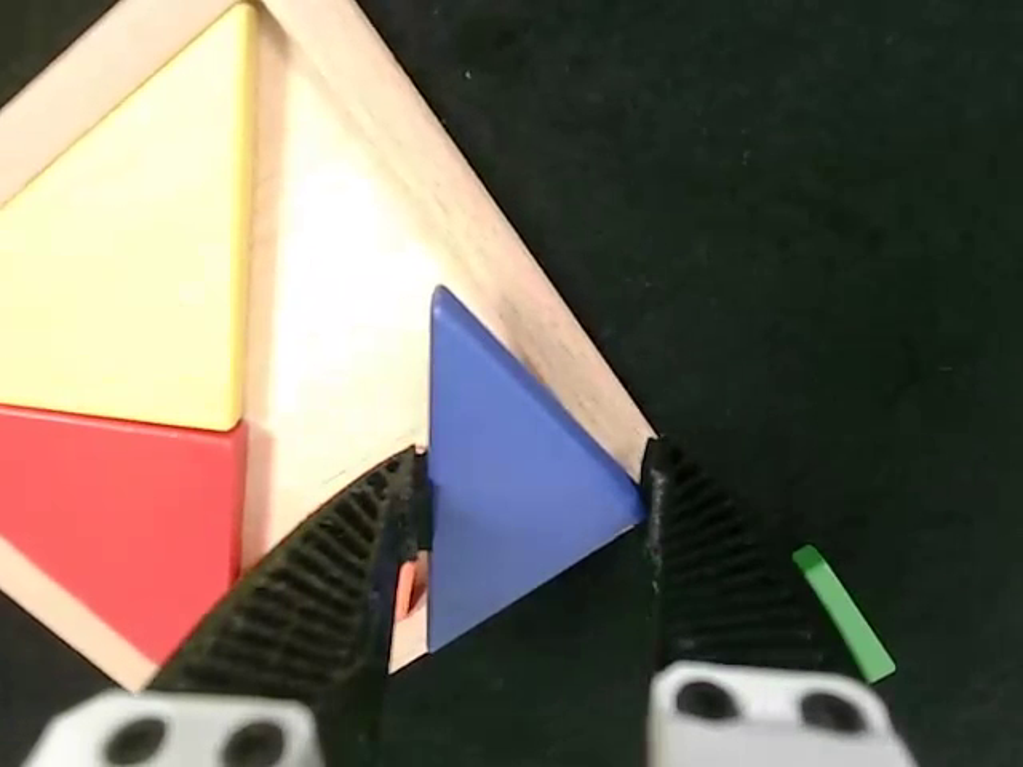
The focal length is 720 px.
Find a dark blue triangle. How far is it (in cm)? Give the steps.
Position in the image: (512, 478)
Edges: (427, 469), (624, 469)
Size in pixels = 624 - 427 = 197 px
True size ≈ 3.5 cm
Depth = focal length · true size / size in pixels = 720 · 3.5 / 197 = 12.8 cm
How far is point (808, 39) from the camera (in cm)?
12.2
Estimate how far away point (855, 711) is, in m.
0.07
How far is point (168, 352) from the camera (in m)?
0.13
